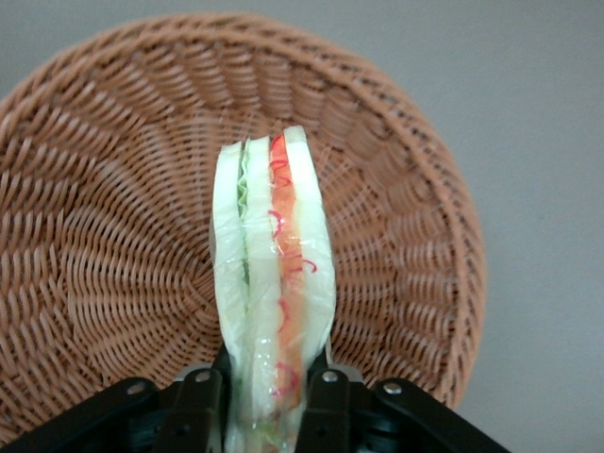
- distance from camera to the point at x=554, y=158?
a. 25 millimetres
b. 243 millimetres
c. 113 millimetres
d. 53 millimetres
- b. 243 millimetres
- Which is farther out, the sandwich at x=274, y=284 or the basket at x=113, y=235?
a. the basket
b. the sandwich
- a. the basket
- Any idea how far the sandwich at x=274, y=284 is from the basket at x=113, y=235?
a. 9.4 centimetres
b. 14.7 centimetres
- b. 14.7 centimetres
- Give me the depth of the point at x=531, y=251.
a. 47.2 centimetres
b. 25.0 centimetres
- b. 25.0 centimetres
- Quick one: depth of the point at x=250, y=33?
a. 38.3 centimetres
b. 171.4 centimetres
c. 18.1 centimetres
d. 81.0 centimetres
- c. 18.1 centimetres
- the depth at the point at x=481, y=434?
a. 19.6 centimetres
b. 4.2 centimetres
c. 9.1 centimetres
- c. 9.1 centimetres
